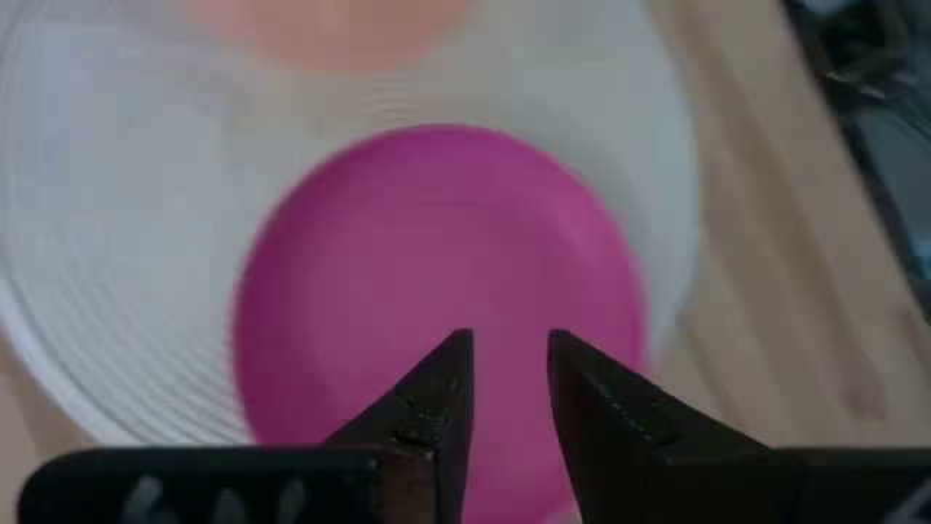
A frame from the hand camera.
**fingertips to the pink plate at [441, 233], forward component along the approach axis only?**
Roughly 14 cm

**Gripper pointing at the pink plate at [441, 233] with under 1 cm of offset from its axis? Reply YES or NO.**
NO

